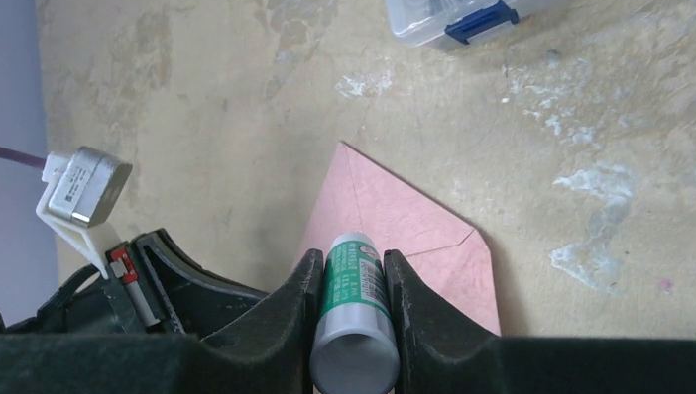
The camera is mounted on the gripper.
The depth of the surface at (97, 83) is 54.6cm.
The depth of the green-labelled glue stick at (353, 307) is 9.9cm.
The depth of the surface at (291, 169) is 32.4cm.
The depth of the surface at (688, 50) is 17.0cm.
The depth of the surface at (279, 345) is 7.5cm.
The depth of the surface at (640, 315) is 18.3cm.
